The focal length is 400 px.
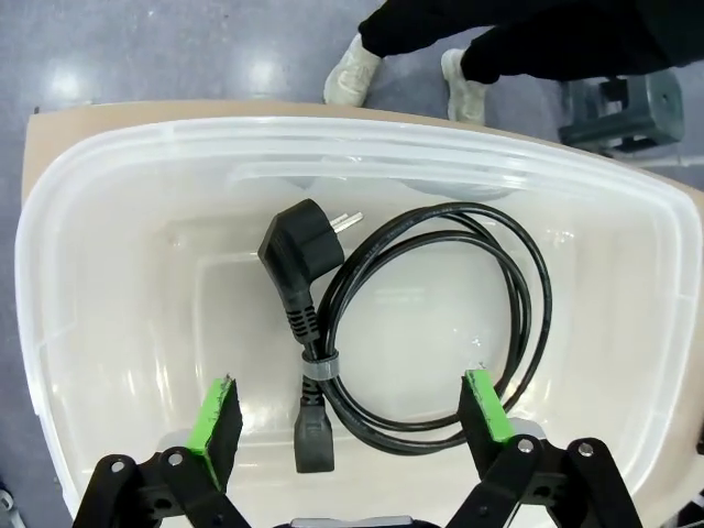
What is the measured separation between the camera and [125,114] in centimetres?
19.2

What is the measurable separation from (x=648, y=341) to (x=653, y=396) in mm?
38

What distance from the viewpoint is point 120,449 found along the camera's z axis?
14.5 cm

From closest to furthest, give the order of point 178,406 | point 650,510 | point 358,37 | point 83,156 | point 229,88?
point 83,156
point 178,406
point 650,510
point 358,37
point 229,88

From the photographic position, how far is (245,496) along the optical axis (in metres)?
0.245

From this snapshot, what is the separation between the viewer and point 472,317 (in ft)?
0.840

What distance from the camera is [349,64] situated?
3.075ft

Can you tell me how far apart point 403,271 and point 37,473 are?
154.2 centimetres

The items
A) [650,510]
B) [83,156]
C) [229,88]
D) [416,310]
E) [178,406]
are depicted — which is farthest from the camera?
[229,88]

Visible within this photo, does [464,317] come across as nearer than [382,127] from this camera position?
No

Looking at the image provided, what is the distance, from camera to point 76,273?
0.117 metres

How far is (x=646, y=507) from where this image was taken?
1.404ft

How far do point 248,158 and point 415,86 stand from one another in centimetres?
109.2

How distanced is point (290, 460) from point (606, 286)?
24.6 cm

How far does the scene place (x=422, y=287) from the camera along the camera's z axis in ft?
0.795

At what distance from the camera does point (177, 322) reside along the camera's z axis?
0.203 metres

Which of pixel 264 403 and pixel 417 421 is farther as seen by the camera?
pixel 417 421

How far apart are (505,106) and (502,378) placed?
3.924 feet

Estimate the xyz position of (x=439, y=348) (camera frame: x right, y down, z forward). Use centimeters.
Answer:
(5.7, 5.1, 25.3)

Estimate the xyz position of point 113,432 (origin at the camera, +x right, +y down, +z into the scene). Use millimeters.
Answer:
(-104, 71, 142)

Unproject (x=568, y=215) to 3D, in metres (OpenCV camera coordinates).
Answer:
(0.156, -0.040, 0.256)

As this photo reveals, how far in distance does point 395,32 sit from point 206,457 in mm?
925

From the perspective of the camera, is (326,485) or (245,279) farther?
(326,485)
